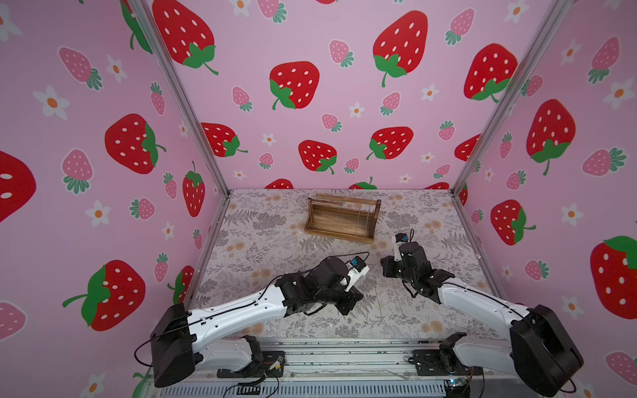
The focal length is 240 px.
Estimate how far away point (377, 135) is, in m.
1.044
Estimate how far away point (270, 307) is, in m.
0.492
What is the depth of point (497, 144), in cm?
98.7
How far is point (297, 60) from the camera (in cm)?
83.3
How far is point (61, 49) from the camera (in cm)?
50.6
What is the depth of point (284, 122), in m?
0.990
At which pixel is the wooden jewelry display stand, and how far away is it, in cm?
(330, 215), 113.4 cm
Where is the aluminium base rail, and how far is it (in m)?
(316, 368), 0.753 m
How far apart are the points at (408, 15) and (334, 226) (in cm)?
78.1
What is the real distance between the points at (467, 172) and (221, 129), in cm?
113.8
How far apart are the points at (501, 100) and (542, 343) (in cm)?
84.7
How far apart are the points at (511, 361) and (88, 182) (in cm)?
98.8
